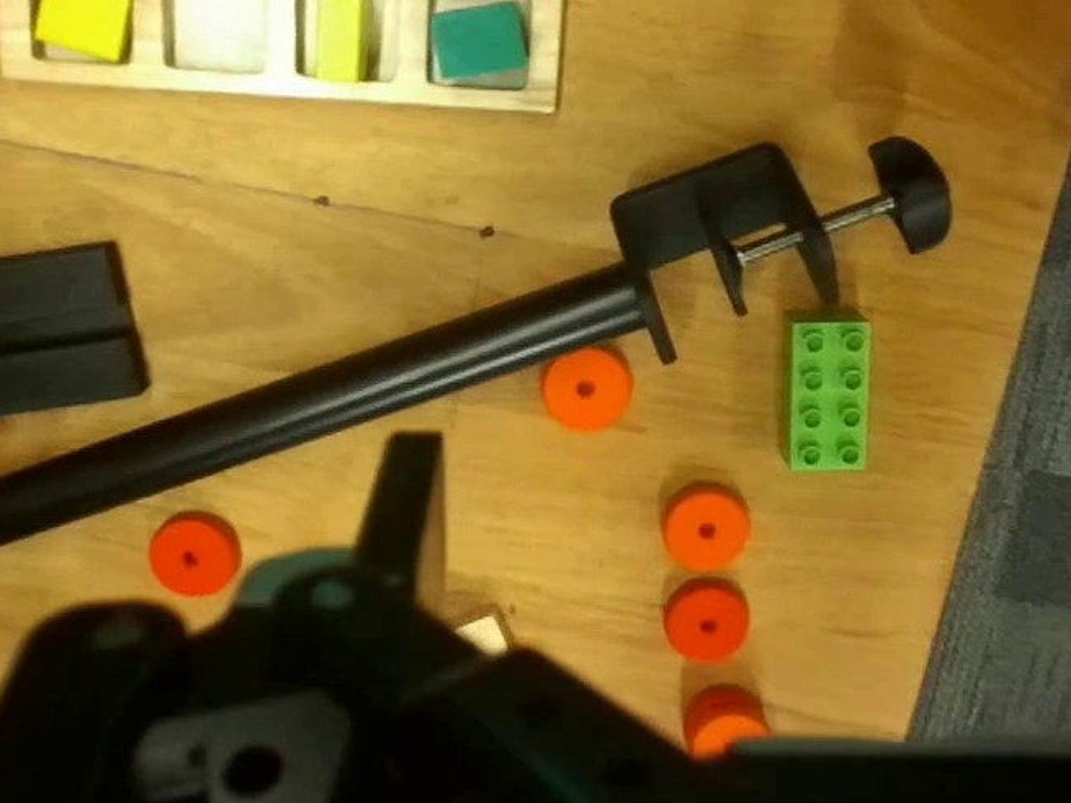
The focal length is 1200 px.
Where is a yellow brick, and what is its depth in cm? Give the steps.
Pixel: (85, 10)
Opposite edges: (40, 2), (128, 27)
Size in the image = √((128 − 40)² + (27 − 2)²) = 91 px
Physical size ≈ 3.4 cm
Depth = focal length × physical size / size in the image = 1200 × 3.4 / 91 = 44.8 cm
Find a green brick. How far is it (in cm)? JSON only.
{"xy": [826, 340], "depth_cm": 48.2}
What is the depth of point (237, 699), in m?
0.110
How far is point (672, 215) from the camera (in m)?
0.460
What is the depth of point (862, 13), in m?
0.471
